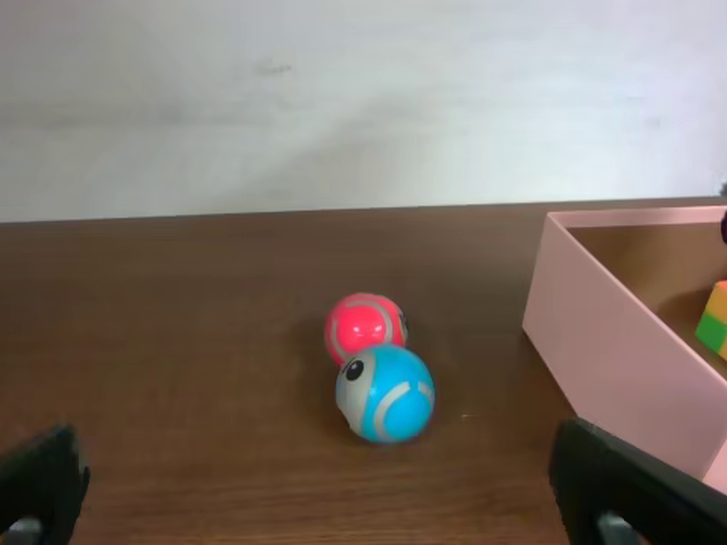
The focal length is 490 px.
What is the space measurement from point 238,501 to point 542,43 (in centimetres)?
54.7

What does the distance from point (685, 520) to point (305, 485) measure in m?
0.24

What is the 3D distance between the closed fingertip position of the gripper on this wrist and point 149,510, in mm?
220

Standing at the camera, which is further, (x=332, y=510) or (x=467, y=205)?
(x=467, y=205)

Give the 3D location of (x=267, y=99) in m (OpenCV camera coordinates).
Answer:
(-0.111, -0.198, 0.554)

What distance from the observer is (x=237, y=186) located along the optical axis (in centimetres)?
60.1

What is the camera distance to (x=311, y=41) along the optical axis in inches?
20.86

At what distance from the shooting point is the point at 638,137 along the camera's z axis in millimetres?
624

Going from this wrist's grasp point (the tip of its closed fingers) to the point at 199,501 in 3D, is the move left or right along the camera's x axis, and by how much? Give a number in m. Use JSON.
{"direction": "left", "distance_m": 0.083}

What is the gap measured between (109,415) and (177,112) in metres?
0.37

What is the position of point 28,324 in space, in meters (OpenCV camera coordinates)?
(-0.293, 0.046, 0.403)

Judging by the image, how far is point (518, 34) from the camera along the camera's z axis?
21.63 inches

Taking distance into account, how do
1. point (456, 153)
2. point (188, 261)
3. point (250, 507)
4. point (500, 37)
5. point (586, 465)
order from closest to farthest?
1. point (586, 465)
2. point (250, 507)
3. point (188, 261)
4. point (500, 37)
5. point (456, 153)

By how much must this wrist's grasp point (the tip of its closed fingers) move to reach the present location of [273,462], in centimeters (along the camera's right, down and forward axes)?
(-4.5, 8.0, 19.6)

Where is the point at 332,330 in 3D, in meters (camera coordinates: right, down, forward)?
(-0.022, 0.040, 0.342)

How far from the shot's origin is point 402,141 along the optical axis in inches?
23.42

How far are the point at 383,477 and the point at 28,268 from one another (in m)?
0.43

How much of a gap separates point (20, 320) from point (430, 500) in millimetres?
377

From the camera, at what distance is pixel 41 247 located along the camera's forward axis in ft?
1.73

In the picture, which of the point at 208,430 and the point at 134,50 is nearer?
the point at 208,430

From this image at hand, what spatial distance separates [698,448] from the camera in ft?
0.74

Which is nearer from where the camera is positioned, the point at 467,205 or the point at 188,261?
the point at 188,261

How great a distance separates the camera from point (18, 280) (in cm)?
46.5

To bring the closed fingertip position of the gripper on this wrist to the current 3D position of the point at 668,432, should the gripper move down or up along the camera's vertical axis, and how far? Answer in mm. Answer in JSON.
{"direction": "down", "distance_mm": 42}

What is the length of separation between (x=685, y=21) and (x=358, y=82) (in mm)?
361

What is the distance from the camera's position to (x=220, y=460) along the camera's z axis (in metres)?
0.29

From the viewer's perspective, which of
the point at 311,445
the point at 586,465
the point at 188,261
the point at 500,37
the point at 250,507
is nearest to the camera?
the point at 586,465
